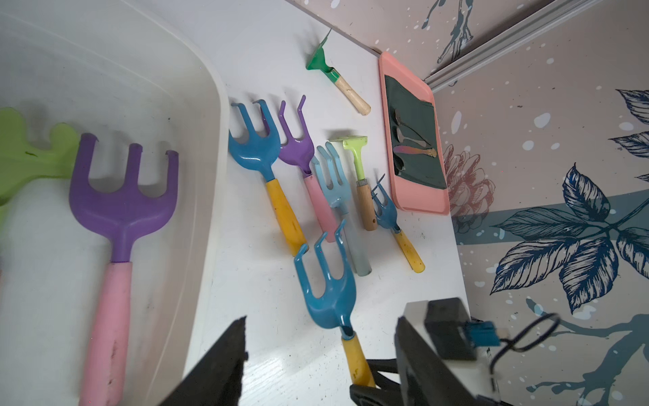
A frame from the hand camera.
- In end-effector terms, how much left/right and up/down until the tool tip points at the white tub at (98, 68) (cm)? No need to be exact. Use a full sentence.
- To center the white tub on the tool axis, the gripper moves 21 centimeters left and 9 centimeters up.
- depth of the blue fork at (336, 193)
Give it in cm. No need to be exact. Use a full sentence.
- The depth at the blue fork at (336, 193) is 38 centimeters.
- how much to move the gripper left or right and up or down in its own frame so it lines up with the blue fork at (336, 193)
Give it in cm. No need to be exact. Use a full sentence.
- Aligning the claw with the blue fork at (336, 193) in the tool frame takes 3 centimeters right and 8 centimeters down.
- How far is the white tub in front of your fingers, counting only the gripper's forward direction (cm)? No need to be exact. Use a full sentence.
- Projected onto the approach axis, the distance from the fingertips to the white tub comes to 18 centimeters.
